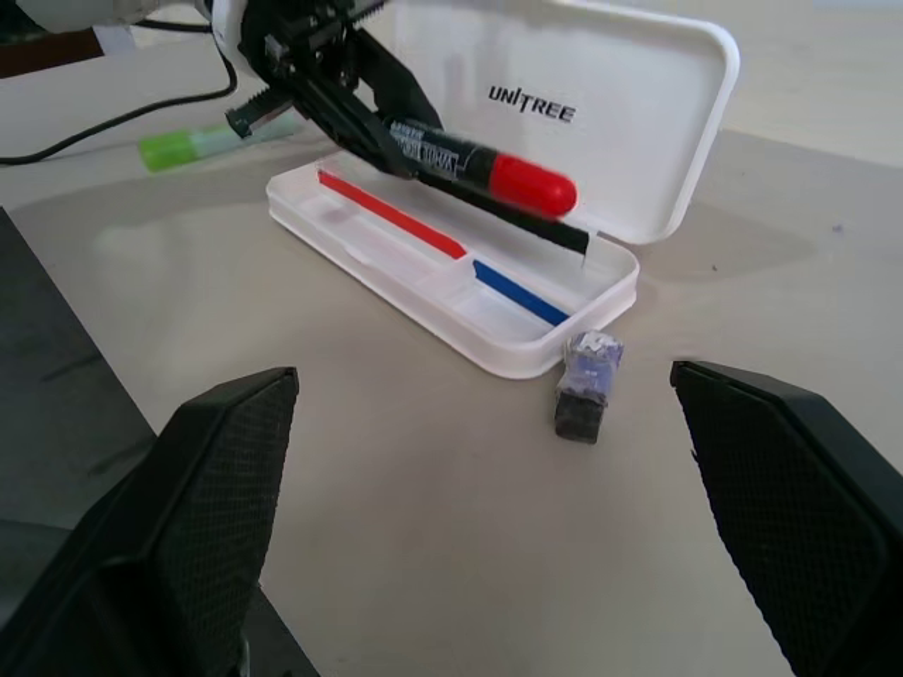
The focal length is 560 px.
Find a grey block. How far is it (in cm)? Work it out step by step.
Position in the image: (586, 380)
Opposite edges: (567, 439), (599, 332)
Apparent size = √((599 − 567)² + (439 − 332)²) = 112 px
Actual size ≈ 4.0 cm
Depth = focal length × actual size / apparent size = 560 × 4.0 / 112 = 20.0 cm
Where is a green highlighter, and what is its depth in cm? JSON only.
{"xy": [191, 144], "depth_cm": 37.5}
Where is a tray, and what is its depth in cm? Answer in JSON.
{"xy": [422, 291], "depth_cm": 22.8}
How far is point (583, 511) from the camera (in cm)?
16.7
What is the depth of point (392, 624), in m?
0.14
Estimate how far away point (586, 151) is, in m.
0.25
